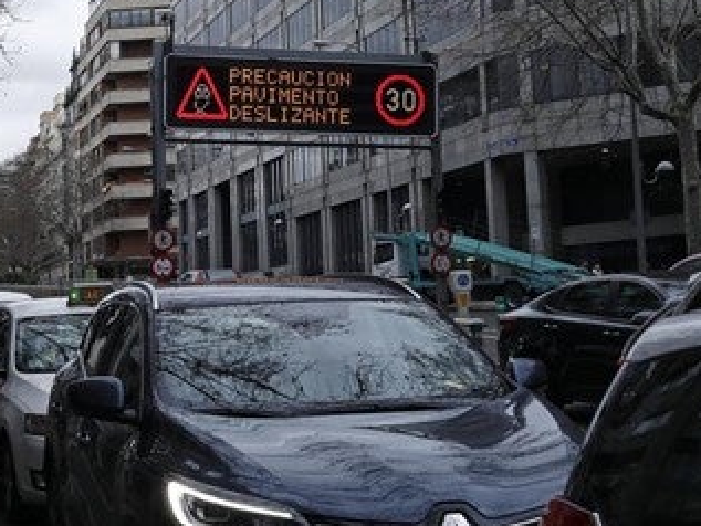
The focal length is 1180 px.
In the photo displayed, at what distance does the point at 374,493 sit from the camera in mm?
4088

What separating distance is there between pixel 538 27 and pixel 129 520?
21.6 meters

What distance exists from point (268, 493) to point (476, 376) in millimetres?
1744

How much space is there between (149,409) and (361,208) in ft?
193

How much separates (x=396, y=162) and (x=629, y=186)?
11584mm

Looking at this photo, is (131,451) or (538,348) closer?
(131,451)

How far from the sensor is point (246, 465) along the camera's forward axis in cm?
427

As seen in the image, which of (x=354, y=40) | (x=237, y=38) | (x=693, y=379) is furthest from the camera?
(x=237, y=38)

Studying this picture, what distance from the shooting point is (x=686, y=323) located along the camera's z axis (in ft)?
7.85

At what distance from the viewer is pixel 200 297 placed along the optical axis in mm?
5866

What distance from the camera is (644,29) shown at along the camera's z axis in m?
22.2

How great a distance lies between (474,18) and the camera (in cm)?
4589

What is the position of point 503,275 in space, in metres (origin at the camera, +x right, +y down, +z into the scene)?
(5.97, 0.47, 46.03)

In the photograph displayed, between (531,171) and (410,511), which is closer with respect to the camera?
(410,511)

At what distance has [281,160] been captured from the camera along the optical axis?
74.4m

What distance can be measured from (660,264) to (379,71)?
35.8 metres

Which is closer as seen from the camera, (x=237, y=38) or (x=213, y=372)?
(x=213, y=372)

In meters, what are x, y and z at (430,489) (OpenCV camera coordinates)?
(0.28, 0.79, 4.12)

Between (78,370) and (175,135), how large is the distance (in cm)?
1807

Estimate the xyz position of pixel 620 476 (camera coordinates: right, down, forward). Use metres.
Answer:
(0.56, 0.45, 2.44)

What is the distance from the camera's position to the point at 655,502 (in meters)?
2.28

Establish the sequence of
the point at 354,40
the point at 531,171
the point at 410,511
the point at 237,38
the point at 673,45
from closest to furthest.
the point at 410,511 → the point at 673,45 → the point at 531,171 → the point at 354,40 → the point at 237,38

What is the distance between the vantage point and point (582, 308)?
13.5 meters
